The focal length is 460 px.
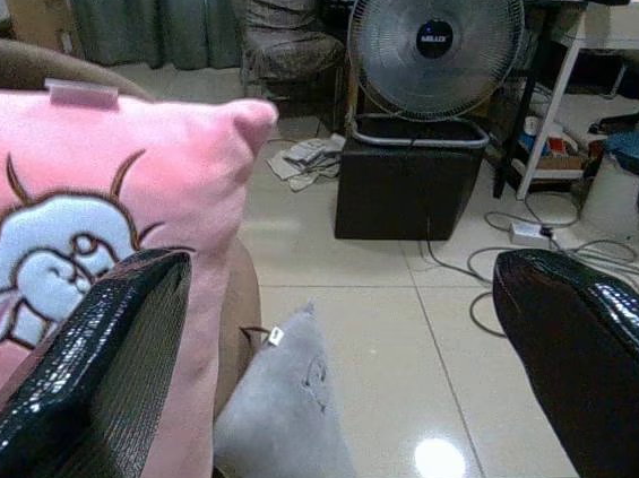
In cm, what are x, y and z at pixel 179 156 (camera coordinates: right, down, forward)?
(-7.6, -4.4, 24.7)

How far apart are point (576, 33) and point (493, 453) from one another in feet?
4.10

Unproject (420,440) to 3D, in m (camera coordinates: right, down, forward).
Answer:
(0.202, 0.408, 0.954)

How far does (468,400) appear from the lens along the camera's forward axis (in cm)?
103.7

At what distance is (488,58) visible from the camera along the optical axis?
1.26 metres

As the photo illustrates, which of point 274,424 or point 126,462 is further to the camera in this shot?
point 274,424

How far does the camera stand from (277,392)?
0.61 m

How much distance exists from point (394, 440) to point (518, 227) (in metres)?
0.91

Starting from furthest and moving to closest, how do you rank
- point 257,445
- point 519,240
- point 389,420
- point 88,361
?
point 519,240
point 389,420
point 257,445
point 88,361

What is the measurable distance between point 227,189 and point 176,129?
43mm

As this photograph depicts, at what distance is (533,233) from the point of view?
152.5cm

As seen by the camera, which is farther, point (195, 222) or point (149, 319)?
point (195, 222)

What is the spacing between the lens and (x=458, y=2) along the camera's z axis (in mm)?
1217

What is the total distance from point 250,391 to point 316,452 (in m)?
0.14

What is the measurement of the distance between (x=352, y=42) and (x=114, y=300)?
138.2 cm

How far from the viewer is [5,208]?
214 mm

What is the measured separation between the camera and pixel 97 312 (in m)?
0.07

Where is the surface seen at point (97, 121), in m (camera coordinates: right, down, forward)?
(-0.118, -0.062, 0.241)

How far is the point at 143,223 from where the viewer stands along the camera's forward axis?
0.773ft

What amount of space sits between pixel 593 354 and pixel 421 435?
983mm

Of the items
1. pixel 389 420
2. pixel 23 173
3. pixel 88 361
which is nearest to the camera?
pixel 88 361

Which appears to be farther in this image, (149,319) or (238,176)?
(238,176)

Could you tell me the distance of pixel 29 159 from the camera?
0.22 m
